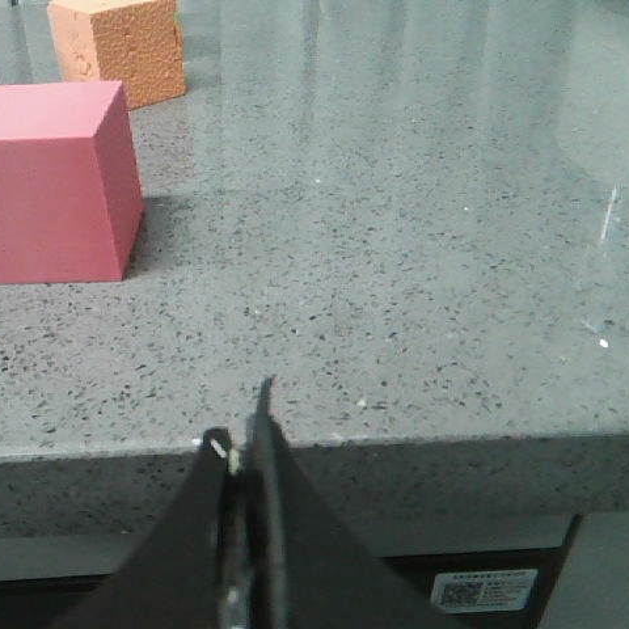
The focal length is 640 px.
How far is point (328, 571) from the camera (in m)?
0.071
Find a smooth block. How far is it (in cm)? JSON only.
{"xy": [36, 186], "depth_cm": 23.2}
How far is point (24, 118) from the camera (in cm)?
23.7
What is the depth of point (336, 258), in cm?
25.8
